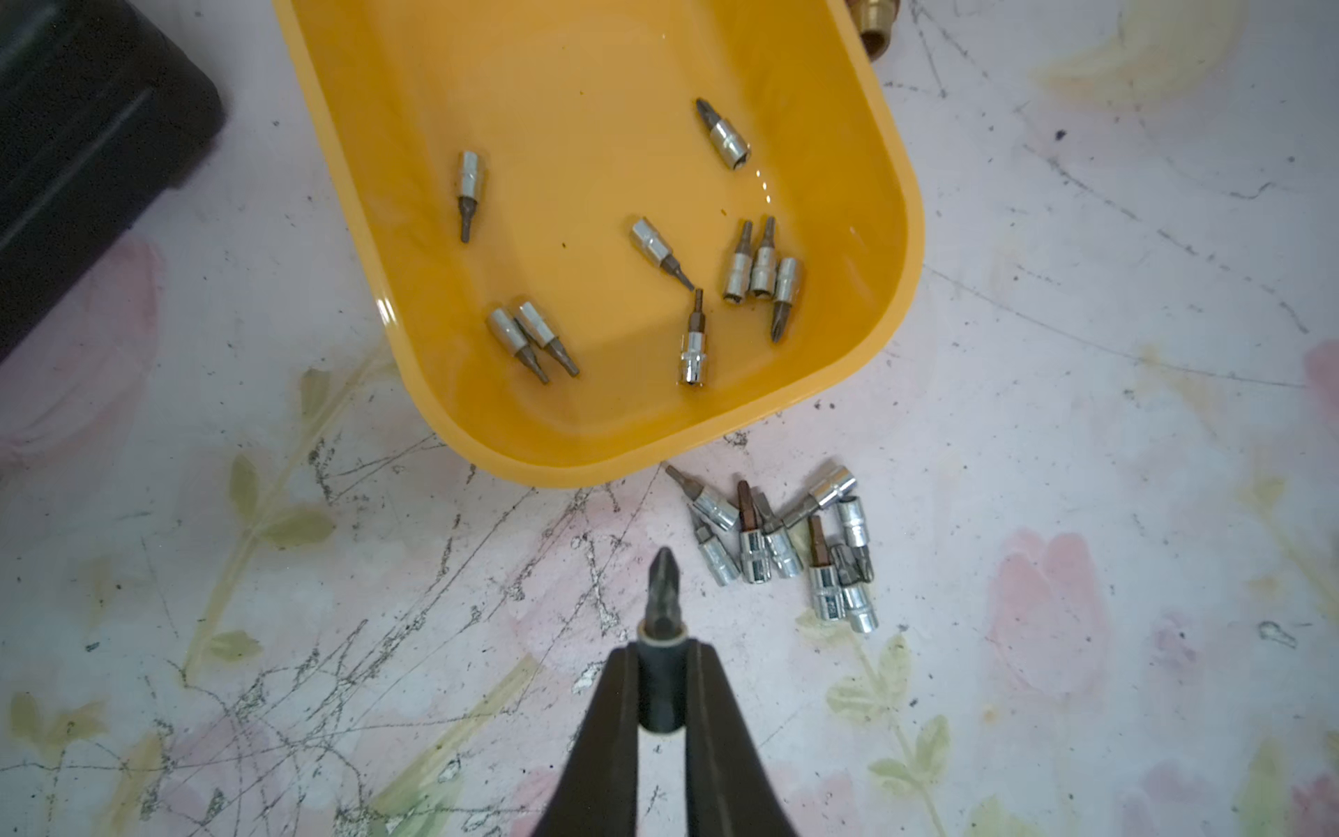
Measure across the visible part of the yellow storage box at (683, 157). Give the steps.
Real size ≈ 16.3 cm
Edge pixels: (364, 268), (880, 89)
Size in pixels = √((880 − 364)² + (268 − 89)²) = 546 px
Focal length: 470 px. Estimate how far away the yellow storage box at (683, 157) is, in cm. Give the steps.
Depth = focal length × real size ÷ size in pixels = 470 × 16.3 ÷ 546 = 14.0 cm
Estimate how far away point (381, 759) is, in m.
0.19
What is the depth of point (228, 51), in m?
0.21
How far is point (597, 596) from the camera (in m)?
0.20
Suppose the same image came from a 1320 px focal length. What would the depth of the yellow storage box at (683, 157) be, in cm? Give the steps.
Depth = focal length × real size ÷ size in pixels = 1320 × 16.3 ÷ 546 = 39.4 cm
